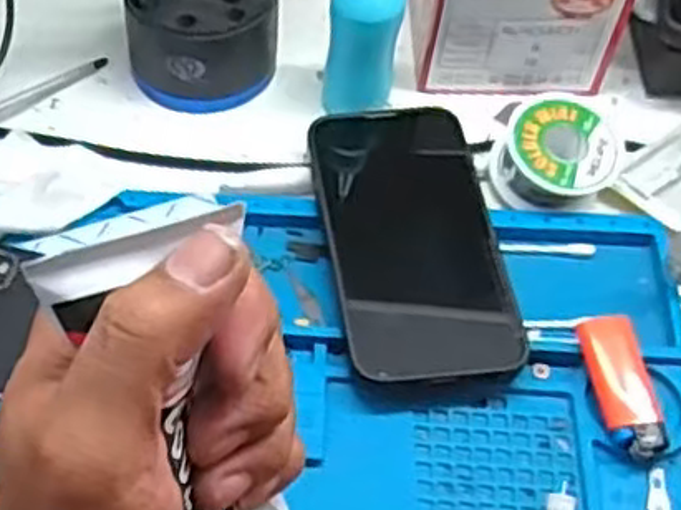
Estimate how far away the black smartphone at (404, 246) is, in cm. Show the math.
Opposite edges: (387, 111), (444, 381)
Real size across the line of sight ≈ 12.3 cm
Size in pixels = sqrt((444 - 387)^2 + (381 - 111)^2) = 276 px
Focal length ≈ 1010 px
Depth = focal length * real size / size in pixels = 1010 * 12.3 / 276 = 45.0 cm
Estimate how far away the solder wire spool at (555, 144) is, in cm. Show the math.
Opposite edges: (488, 158), (624, 158)
Real size across the line of sight ≈ 6.4 cm
Size in pixels = 624 - 488 = 136 px
Depth = focal length * real size / size in pixels = 1010 * 6.4 / 136 = 47.5 cm
